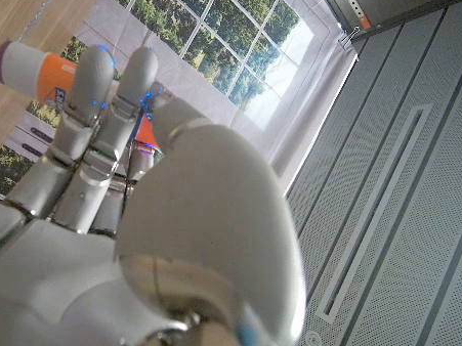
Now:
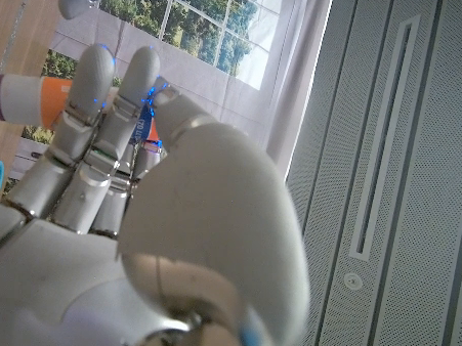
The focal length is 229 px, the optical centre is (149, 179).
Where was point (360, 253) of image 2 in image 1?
[326, 314]
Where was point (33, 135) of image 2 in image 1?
[37, 111]
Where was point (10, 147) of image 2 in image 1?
[12, 117]
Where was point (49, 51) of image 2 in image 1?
[73, 38]
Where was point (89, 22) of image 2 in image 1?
[118, 21]
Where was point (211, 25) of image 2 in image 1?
[232, 57]
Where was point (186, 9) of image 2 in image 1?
[212, 36]
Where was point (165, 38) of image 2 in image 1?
[186, 57]
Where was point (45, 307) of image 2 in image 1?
moved
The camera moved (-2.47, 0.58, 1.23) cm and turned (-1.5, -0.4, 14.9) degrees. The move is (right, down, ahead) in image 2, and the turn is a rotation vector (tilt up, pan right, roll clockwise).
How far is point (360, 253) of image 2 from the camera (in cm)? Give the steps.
Same point in image 1: (326, 314)
Lens distortion: small, but non-square pixels can throw off triangulation
Depth by eye ≈ 110.5 cm
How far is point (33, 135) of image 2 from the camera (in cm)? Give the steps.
Same point in image 1: (37, 111)
Lens distortion: small, but non-square pixels can throw off triangulation
Depth by eye ≈ 59.4 cm
